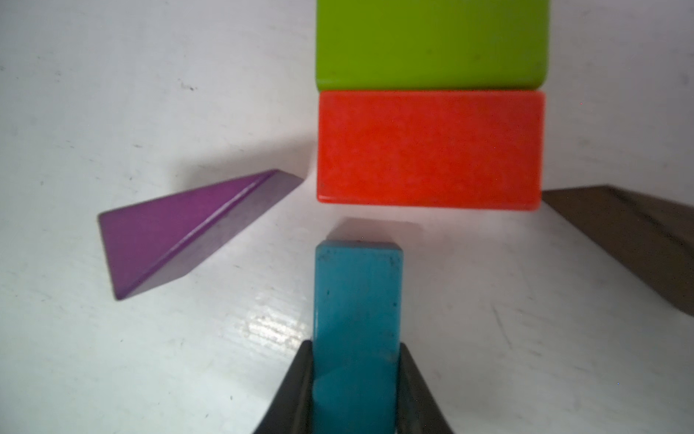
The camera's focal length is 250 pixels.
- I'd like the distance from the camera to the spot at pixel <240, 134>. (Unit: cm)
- 9.8 cm
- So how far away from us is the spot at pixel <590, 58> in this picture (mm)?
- 88 mm
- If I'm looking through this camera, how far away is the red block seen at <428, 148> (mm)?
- 67 mm
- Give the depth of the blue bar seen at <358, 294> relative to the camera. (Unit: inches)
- 3.2 in
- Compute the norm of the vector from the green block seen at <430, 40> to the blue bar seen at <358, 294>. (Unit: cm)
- 7.1 cm
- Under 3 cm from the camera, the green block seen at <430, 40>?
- No
